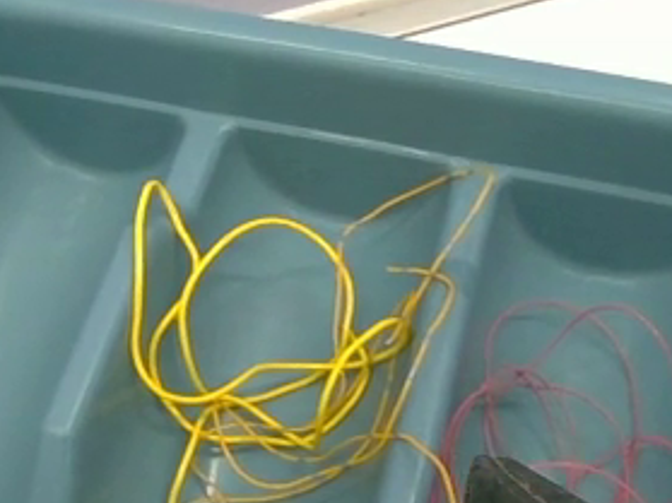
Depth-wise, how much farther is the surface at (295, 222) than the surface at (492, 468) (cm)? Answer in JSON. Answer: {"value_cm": 26.3}
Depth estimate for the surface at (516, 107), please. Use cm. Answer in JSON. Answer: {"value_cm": 39.2}
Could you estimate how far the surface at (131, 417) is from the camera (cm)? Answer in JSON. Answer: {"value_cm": 35.4}
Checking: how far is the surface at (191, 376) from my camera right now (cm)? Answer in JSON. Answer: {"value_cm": 38.0}
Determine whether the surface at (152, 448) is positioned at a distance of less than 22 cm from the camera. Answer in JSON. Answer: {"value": false}
